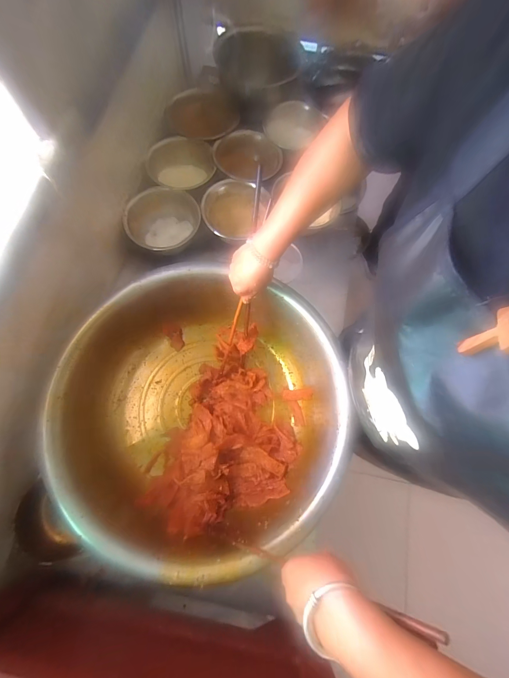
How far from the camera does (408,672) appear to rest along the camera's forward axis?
0.754ft

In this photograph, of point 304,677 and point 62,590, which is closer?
point 304,677

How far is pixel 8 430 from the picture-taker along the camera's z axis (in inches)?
20.83

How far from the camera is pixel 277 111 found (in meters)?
0.844

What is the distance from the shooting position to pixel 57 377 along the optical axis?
50.8cm

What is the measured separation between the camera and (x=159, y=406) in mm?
666

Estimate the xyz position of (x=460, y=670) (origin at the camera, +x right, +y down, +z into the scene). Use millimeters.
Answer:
(168, 270, 232)

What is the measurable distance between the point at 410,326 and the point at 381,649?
0.277 meters

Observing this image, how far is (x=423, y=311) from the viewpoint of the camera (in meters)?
0.209

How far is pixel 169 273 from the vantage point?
0.585m

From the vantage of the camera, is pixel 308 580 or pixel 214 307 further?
pixel 214 307

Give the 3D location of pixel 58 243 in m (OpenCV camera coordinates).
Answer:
(-0.388, -0.188, 0.565)

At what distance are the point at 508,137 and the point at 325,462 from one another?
498mm

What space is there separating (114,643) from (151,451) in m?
0.296

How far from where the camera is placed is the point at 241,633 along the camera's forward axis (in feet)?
1.695

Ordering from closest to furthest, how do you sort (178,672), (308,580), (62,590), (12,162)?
(308,580), (178,672), (12,162), (62,590)

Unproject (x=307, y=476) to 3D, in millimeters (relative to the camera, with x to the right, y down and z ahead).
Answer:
(102, 263, 546)

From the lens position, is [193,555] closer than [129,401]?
Yes

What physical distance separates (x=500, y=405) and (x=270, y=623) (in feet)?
2.163

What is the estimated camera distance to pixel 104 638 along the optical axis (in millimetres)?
442

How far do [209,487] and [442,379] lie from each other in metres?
0.514

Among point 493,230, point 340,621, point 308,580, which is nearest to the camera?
point 493,230

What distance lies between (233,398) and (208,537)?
0.843ft
